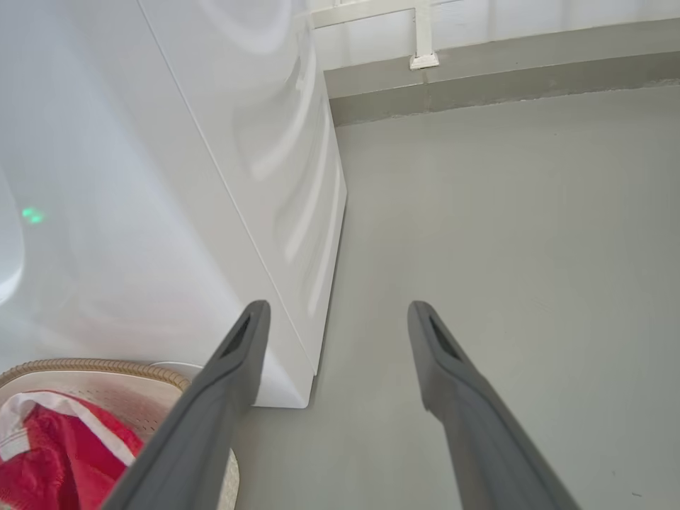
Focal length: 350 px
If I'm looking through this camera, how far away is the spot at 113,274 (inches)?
Around 9.6 inches
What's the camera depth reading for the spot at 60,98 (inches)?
Around 6.1 inches
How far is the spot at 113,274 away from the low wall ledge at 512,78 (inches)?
Around 37.9 inches
